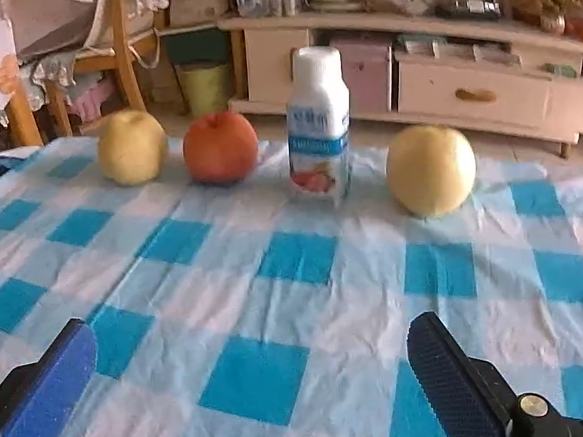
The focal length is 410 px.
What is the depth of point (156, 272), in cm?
32.1
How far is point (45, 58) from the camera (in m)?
1.40
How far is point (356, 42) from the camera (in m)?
1.26
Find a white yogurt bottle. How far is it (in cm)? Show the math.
Location: (319, 130)
Opposite edges: (317, 46), (319, 195)
Size in pixels = sqrt((319 - 317)^2 + (195 - 46)^2) = 149 px
Real size ≈ 12.8 cm
Distance = focal length * real size / size in pixels = 410 * 12.8 / 149 = 35.2 cm
